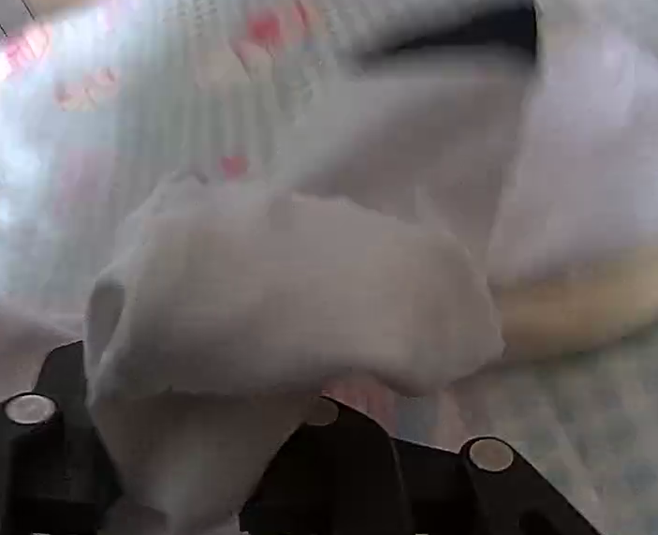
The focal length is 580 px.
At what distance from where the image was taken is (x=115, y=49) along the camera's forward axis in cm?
98.0

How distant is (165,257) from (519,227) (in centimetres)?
28.5

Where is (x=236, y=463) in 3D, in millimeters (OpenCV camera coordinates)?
(-11, 27, 76)

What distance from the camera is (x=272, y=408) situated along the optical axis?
78mm

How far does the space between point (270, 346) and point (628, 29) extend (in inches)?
22.12

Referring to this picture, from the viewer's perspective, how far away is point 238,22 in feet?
2.890

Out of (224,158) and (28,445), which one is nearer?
(28,445)

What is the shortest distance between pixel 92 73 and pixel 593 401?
0.980 meters

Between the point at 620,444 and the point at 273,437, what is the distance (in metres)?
0.287

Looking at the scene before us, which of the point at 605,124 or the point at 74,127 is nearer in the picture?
the point at 605,124

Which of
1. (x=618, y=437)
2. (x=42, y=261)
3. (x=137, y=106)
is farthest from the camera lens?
(x=137, y=106)

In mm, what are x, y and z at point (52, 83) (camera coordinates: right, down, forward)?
(-528, -350, 978)

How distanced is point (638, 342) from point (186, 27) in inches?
35.01

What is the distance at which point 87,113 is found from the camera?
0.857 meters

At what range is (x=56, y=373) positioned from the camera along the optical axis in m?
0.088

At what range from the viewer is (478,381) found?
360mm

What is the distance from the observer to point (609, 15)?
1.652ft

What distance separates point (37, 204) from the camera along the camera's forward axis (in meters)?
0.712

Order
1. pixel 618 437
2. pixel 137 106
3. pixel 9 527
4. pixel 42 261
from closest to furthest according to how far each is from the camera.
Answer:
pixel 9 527
pixel 618 437
pixel 42 261
pixel 137 106

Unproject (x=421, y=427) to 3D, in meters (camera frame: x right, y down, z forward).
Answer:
(0.056, 0.092, 0.321)

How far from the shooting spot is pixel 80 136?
812 mm

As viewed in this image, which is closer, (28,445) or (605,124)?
(28,445)

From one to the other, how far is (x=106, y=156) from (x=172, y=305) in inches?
29.51
